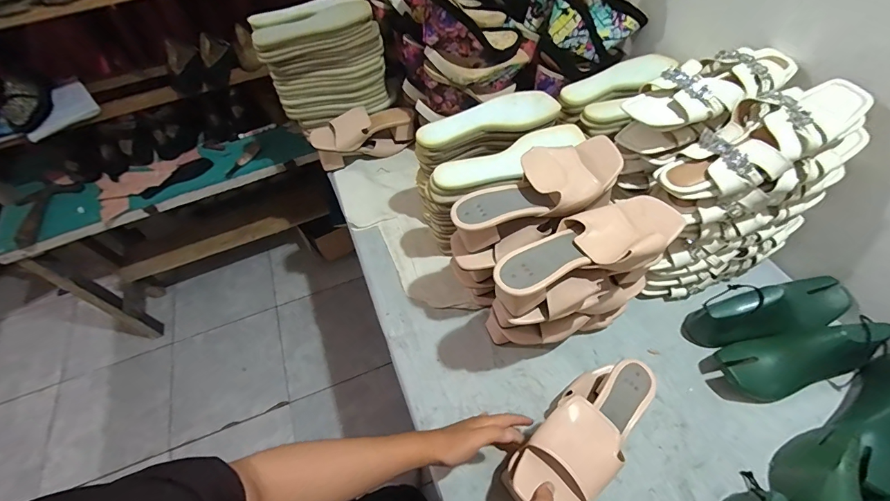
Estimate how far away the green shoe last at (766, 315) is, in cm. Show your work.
Edges: (680, 328), (850, 294)
True size ≈ 26.5 cm
Apparent size = √((850 - 680)² + (328 - 294)²) = 173 px
Focal length ≈ 380 px
Depth = focal length × true size / apparent size = 380 × 26.5 / 173 = 58.2 cm
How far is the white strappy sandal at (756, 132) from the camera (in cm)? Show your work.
Edges: (672, 196), (855, 84)
True size ≈ 27.7 cm
Apparent size = √((855 - 672)² + (196 - 84)²) = 215 px
Depth = focal length × true size / apparent size = 380 × 27.7 / 215 = 49.0 cm
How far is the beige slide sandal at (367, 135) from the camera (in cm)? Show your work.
Edges: (310, 143), (414, 117)
True size ≈ 24.6 cm
Apparent size = √((414 - 310)² + (143 - 117)²) = 107 px
Depth = focal length × true size / apparent size = 380 × 24.6 / 107 = 87.4 cm
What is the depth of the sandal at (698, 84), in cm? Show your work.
Edges: (628, 115), (789, 56)
True size ≈ 24.8 cm
Apparent size = √((789 - 628)² + (115 - 56)²) = 171 px
Depth = focal length × true size / apparent size = 380 × 24.8 / 171 = 55.1 cm
